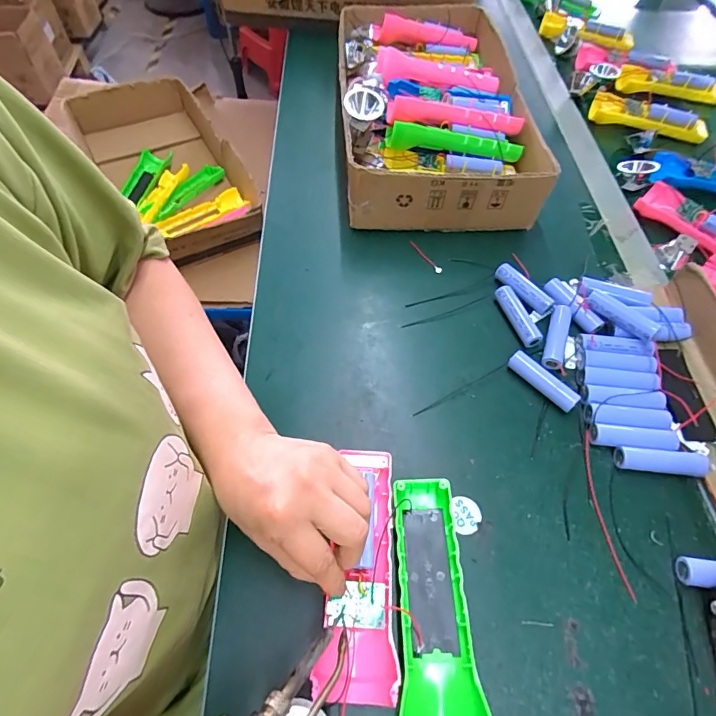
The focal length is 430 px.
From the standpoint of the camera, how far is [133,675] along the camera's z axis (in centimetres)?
21.3

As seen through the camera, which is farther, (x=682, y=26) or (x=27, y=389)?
(x=682, y=26)

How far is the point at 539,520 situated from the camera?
33.3 centimetres

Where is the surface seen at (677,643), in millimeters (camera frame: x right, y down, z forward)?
(214, 192, 290)

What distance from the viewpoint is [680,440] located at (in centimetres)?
35.6

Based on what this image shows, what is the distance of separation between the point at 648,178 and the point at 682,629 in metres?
0.49

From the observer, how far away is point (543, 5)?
2.616ft

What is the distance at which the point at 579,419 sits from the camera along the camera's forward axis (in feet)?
1.23

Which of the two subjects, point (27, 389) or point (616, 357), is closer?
point (27, 389)

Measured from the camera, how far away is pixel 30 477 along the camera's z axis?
0.16m

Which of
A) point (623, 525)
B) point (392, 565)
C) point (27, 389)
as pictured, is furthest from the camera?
point (623, 525)

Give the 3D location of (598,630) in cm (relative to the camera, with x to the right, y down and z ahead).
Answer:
(16.3, 18.4, 29.3)

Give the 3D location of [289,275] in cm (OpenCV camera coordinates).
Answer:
(-7.2, -8.7, 45.5)

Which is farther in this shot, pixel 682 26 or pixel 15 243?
pixel 682 26

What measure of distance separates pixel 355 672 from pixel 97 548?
188 mm

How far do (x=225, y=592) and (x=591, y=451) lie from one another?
30.3cm

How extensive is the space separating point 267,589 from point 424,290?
302 mm

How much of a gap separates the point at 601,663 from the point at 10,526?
1.119 feet

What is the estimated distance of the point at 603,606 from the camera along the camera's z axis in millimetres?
301

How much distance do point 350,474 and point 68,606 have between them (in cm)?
15.0

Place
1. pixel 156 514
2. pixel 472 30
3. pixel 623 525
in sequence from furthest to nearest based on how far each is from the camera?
pixel 472 30, pixel 623 525, pixel 156 514

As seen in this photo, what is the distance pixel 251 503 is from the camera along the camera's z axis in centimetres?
24.4

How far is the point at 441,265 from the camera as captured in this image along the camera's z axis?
469 mm
